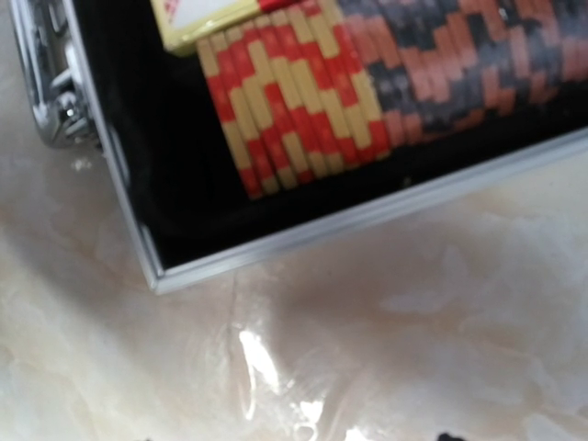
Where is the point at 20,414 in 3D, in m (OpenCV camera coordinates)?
(-0.108, 0.078, 0.165)

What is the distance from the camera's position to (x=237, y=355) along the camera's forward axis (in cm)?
14.2

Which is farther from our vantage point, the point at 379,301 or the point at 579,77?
the point at 379,301

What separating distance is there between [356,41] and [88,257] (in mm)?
114

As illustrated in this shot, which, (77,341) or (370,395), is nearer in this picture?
(370,395)

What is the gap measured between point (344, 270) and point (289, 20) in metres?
0.07

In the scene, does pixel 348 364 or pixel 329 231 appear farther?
pixel 348 364

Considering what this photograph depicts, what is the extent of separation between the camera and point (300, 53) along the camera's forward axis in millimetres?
87

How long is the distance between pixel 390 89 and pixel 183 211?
0.06 m

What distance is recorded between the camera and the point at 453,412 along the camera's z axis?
5.05 inches

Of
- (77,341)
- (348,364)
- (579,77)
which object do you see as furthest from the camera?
(77,341)

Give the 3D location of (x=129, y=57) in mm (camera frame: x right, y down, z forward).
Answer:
(-41, -41, 112)

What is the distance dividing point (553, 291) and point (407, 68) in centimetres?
8.0

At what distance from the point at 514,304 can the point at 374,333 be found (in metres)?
0.04

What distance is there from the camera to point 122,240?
0.15 metres

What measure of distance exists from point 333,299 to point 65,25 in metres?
0.13

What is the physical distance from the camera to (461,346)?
12.7cm

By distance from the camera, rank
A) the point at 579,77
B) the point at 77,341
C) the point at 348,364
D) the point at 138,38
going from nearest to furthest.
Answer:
the point at 579,77 → the point at 138,38 → the point at 348,364 → the point at 77,341

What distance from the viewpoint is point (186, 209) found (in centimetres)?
11.0

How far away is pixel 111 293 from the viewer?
15.0cm

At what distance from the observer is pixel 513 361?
0.406 ft

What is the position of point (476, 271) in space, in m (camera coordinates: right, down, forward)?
(0.052, 0.014, 0.125)

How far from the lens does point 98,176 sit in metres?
0.15
